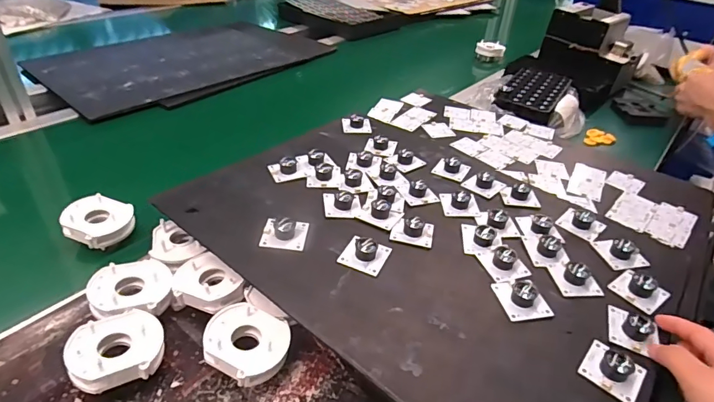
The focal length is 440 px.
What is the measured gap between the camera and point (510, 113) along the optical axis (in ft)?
2.531

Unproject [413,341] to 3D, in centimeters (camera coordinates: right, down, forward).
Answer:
(4.7, 11.6, 36.2)

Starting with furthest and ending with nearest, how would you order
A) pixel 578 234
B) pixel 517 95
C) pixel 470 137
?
1. pixel 517 95
2. pixel 470 137
3. pixel 578 234

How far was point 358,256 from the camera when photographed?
432mm

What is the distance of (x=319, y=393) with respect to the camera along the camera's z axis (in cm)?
37.5

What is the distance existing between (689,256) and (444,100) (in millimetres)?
450

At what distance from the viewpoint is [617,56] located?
94.0 cm

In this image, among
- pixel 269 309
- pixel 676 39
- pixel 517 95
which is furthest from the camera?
pixel 676 39

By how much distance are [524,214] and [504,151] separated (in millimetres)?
161

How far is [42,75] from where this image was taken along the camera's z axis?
880mm

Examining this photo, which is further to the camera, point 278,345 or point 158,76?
point 158,76

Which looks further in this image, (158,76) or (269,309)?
(158,76)

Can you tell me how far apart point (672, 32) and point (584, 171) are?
0.700 m

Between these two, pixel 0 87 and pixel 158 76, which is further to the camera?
pixel 158 76

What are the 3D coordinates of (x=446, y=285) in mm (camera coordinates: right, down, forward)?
(86, 81, 420)

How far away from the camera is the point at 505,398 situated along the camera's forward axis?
1.082ft

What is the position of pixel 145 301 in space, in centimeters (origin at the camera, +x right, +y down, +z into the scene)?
(-19.5, 9.3, 40.5)

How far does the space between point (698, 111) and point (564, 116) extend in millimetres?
222

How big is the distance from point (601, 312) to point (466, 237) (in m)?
0.142

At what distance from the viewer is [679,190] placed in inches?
24.09

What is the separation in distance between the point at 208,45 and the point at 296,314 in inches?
34.17

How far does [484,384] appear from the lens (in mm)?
338

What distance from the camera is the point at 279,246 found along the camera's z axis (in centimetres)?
44.1
